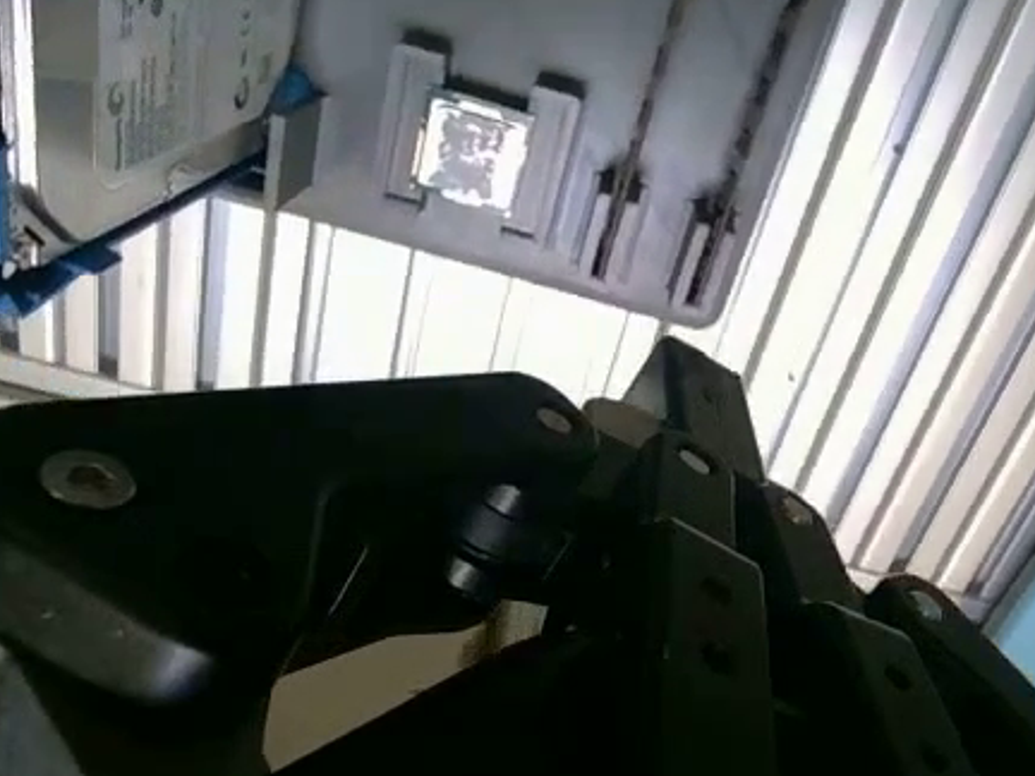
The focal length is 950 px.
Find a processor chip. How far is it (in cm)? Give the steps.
Pixel: (470, 154)
Edge pixels: (419, 138), (523, 166)
Size in pixels = √((523 − 419)² + (166 − 138)²) = 108 px
Physical size ≈ 3.7 cm
Depth = focal length × physical size ÷ size in pixels = 950 × 3.7 ÷ 108 = 32.5 cm
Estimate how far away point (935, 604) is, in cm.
11.6
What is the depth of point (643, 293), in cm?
36.2
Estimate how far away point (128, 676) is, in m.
0.066
